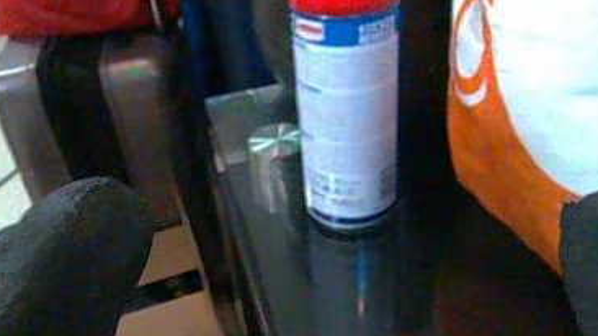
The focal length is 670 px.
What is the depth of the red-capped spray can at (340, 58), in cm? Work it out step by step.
Physical size ≈ 5.8 cm
Opposite edges: (294, 60), (398, 57)
Apparent size = √((398 − 294)² + (60 − 57)²) = 104 px
Distance from the camera = focal length × physical size / apparent size = 670 × 5.8 / 104 = 37.4 cm
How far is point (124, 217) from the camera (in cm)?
9.5
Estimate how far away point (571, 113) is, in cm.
28.2
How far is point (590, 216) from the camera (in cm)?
9.2
